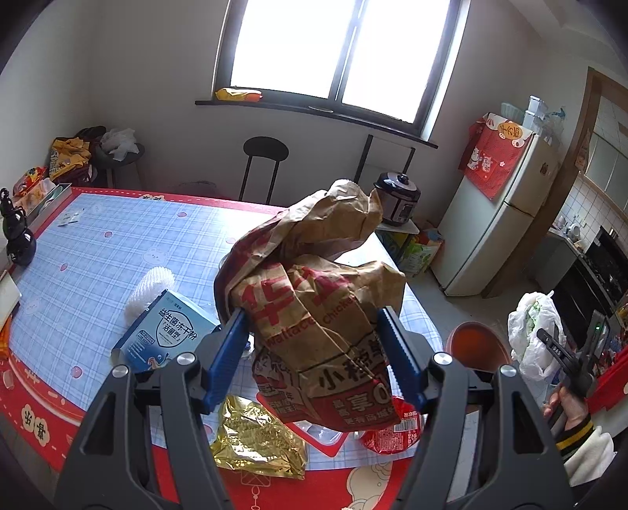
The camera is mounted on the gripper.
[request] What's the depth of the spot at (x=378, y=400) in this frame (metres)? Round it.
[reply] 0.09 m
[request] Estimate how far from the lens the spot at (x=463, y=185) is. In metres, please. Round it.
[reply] 1.49 m
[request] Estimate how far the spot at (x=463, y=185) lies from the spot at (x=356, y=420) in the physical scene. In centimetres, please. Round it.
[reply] 185 cm
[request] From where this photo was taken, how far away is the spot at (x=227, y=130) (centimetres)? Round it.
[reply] 118 cm
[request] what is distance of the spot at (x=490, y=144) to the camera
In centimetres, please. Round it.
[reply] 120 cm
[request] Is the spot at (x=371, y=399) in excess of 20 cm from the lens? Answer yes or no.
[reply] no
